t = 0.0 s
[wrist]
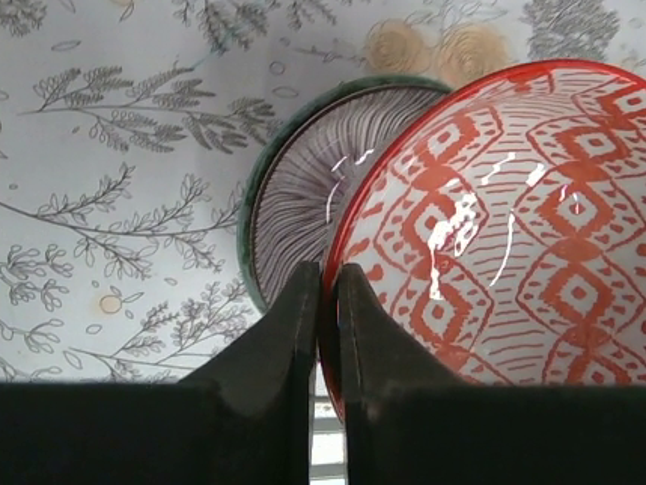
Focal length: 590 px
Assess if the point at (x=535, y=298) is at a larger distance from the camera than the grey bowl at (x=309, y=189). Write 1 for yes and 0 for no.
0
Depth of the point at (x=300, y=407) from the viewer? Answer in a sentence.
The camera is 7.2 cm from the point at (x=300, y=407).
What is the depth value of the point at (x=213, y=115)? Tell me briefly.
Depth: 25.2 cm.
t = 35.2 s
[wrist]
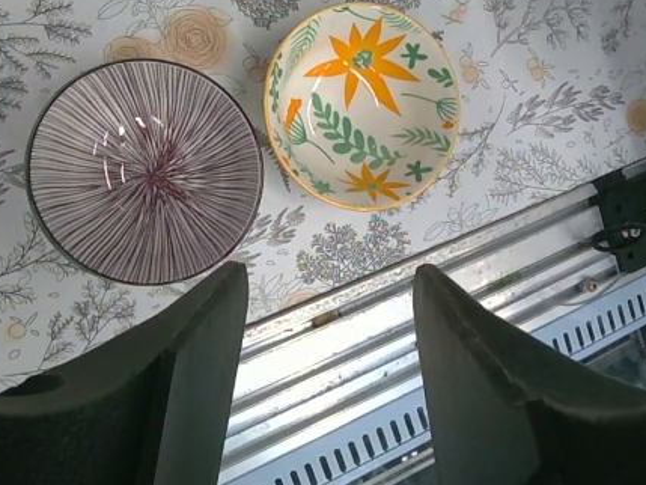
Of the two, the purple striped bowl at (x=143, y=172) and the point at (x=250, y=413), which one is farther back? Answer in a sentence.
The point at (x=250, y=413) is further.
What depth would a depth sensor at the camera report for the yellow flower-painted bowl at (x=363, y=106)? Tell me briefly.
Roughly 38.4 cm.
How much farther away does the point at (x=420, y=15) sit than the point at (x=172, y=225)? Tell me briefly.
Around 6.4 cm deeper.
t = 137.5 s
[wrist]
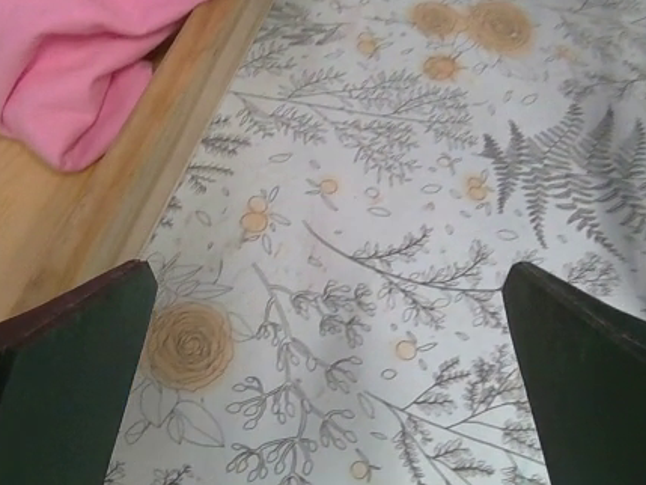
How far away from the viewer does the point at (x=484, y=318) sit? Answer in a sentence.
That's 27.7 cm.
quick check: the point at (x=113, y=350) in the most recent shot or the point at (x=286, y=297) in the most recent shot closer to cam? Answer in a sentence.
The nearer one is the point at (x=113, y=350) in the most recent shot.
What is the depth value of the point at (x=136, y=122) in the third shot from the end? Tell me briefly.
Looks like 24.5 cm.
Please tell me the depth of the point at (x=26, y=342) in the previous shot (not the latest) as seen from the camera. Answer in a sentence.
The point at (x=26, y=342) in the previous shot (not the latest) sits about 34.9 cm away.
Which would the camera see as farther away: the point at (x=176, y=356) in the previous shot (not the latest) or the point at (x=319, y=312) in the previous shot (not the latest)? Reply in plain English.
Looks like the point at (x=319, y=312) in the previous shot (not the latest).
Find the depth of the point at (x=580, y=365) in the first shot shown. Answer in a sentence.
It's roughly 18.1 cm from the lens.
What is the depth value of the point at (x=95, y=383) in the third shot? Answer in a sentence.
The camera is 12.0 cm from the point at (x=95, y=383) in the third shot.
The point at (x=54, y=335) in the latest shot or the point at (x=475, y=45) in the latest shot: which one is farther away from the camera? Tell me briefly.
Looks like the point at (x=475, y=45) in the latest shot.
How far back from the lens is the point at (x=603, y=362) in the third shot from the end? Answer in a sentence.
Its depth is about 17.9 cm.
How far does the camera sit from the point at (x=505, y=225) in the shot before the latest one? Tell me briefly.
43.3 cm, roughly.
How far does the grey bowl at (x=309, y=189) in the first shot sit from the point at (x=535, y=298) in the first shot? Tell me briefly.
Close to 8.8 cm.
